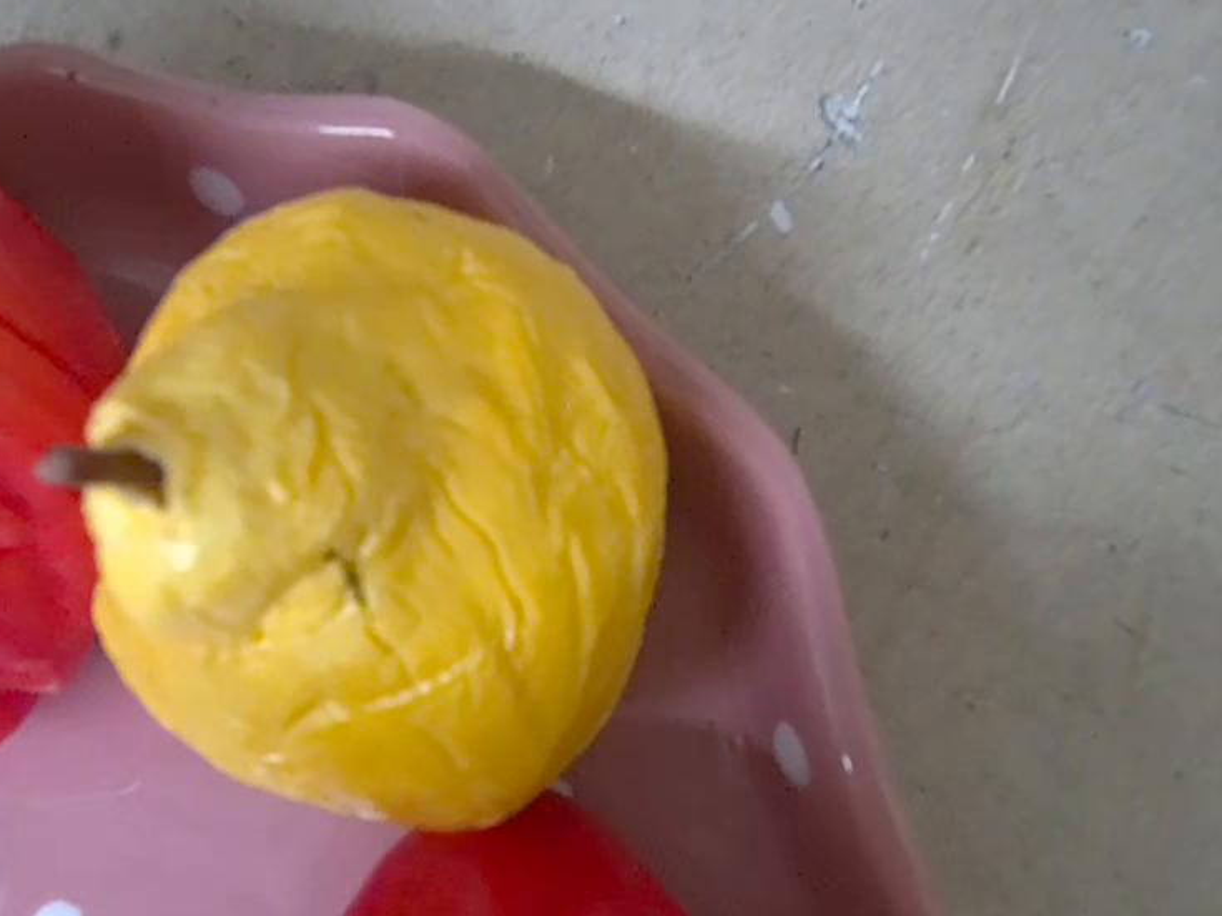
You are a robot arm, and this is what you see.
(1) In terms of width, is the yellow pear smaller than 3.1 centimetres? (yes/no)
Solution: no
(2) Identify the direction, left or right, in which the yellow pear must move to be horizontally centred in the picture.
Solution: right
